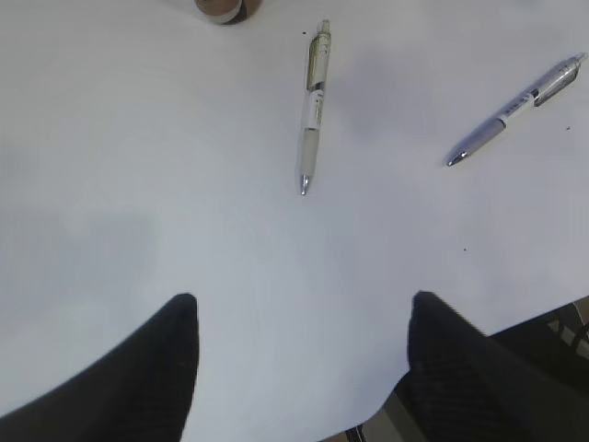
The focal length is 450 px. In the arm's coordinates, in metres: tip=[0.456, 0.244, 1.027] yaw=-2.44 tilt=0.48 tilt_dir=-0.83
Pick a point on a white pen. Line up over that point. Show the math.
White pen: at (319, 48)
Going straight down, the gripper lands at: (305, 279)
Error right in the picture ≈ 0.011 m
Error up in the picture ≈ 0.191 m
Picture right, in the arm's axes = (cos(yaw), sin(yaw)) = (cos(-2.44), sin(-2.44)) = (-0.764, -0.645)
Picture up, in the arm's axes = (-sin(yaw), cos(yaw)) = (0.645, -0.764)
Move = error right · picture right + error up · picture up = 0.011 · (-0.764, -0.645) + 0.191 · (0.645, -0.764) = (0.115, -0.153) m
Goal = tip + move = (0.456, 0.244) + (0.115, -0.153) = (0.571, 0.091) m
Length of the move = √(0.115² + (-0.153)²) = 0.191 m
Lined up before moving (within 0.02 m)? 0.191 ≥ 0.02, so no
